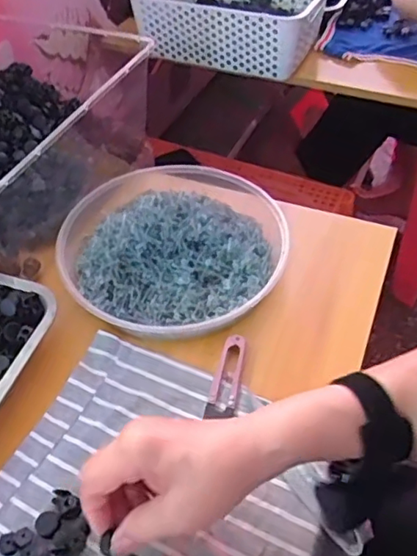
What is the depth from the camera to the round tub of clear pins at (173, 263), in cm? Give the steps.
Edges: (55, 251), (289, 251)
Actual span across the line of sight ≈ 23.4 cm
Span in pixels = 289 - 55 = 234 px
Focal length ≈ 580 px
Depth = focal length * actual span / span in pixels = 580 * 23.4 / 234 = 58.0 cm
